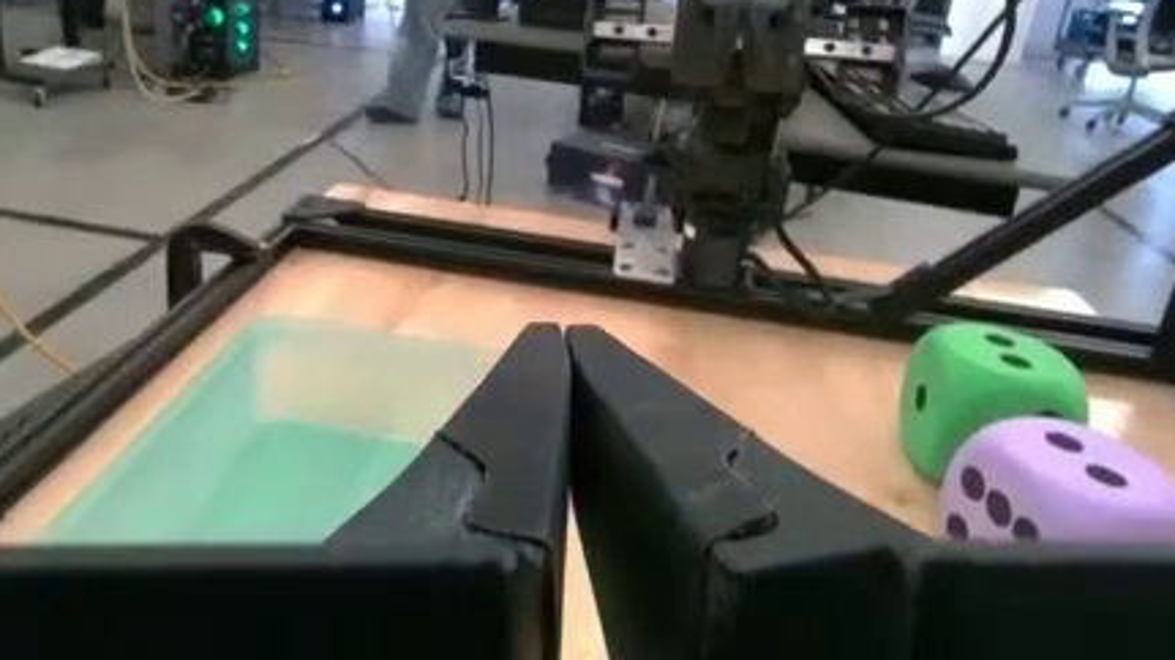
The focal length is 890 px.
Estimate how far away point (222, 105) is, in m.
4.255
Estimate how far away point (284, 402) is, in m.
0.520
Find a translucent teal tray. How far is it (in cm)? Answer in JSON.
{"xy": [301, 421], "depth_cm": 52.0}
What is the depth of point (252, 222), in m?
2.924
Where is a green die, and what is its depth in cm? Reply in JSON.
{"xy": [985, 377], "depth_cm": 49.0}
